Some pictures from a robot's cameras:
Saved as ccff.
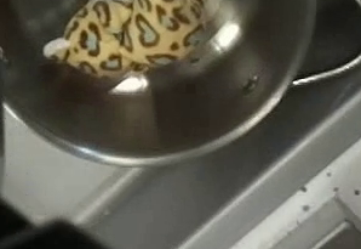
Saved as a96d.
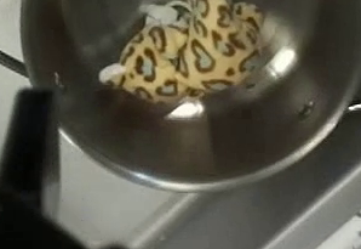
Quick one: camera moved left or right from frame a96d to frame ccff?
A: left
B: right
B
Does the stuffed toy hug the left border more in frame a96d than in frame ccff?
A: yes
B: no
B
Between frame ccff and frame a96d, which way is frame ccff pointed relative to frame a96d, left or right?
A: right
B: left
A
